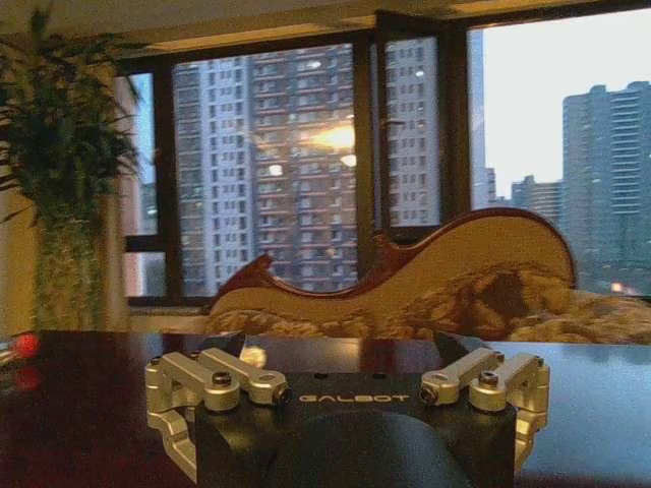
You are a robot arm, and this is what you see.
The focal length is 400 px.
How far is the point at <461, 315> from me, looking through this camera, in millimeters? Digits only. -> 1350
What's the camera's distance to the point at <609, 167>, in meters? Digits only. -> 1.977
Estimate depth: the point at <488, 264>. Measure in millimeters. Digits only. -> 1487
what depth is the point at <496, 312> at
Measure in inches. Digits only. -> 51.7
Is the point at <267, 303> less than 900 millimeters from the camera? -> No
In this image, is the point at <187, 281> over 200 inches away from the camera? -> No
